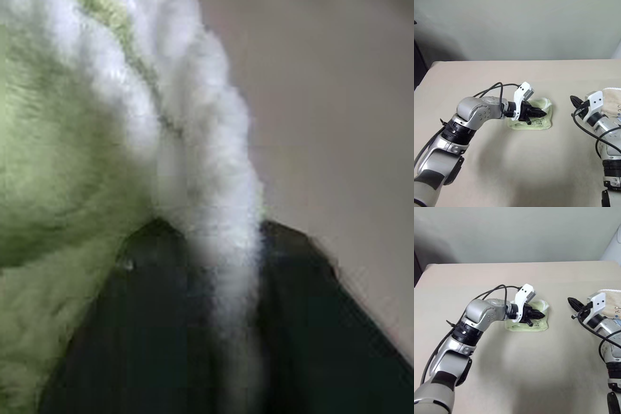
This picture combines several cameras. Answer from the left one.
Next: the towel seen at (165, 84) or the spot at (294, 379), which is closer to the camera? the spot at (294, 379)
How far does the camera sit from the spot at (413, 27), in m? 0.282 m
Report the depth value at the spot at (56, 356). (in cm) 7.7 cm
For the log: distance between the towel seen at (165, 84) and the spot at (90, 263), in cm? 2.5 cm
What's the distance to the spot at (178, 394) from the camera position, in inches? 2.5 in
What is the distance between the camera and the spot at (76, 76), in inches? 3.9 in
